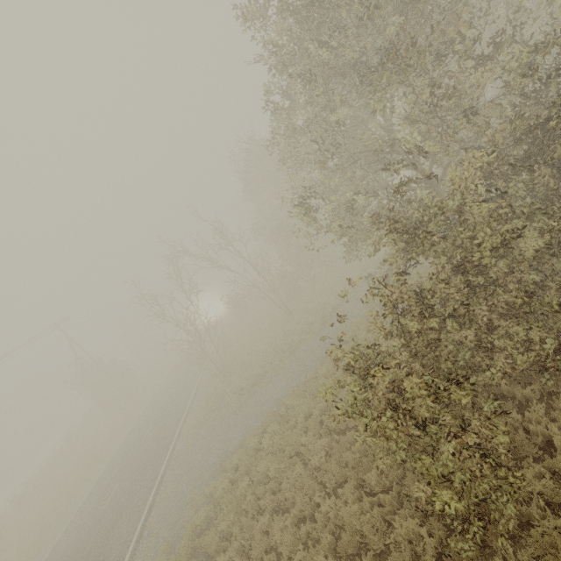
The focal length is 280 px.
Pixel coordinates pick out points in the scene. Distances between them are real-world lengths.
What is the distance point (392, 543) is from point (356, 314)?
37.0 ft

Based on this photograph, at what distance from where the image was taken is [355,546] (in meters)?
6.27

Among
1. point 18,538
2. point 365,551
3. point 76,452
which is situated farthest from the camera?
point 76,452

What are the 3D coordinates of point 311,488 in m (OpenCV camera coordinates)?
(0.89, 5.95, 8.02)

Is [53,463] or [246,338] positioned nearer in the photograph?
[246,338]

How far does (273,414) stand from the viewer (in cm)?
1190

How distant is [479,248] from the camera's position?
18.3 ft

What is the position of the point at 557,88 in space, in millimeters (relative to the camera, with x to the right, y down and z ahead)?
(6740, -4689, 6836)

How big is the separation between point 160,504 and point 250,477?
5.29 metres

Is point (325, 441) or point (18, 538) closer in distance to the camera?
point (325, 441)

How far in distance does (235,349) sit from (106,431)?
668 inches

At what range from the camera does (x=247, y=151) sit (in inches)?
894

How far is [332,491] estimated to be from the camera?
7.88 m

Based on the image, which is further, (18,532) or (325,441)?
(18,532)

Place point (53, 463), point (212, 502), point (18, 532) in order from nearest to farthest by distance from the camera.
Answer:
point (212, 502) → point (18, 532) → point (53, 463)

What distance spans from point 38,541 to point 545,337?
1056 inches

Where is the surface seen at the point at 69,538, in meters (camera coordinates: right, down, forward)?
(-10.55, 12.91, 14.03)

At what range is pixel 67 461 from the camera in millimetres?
27375

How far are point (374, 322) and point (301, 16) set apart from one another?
844 centimetres

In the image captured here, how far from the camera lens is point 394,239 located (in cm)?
672

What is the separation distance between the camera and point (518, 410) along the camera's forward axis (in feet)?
21.8
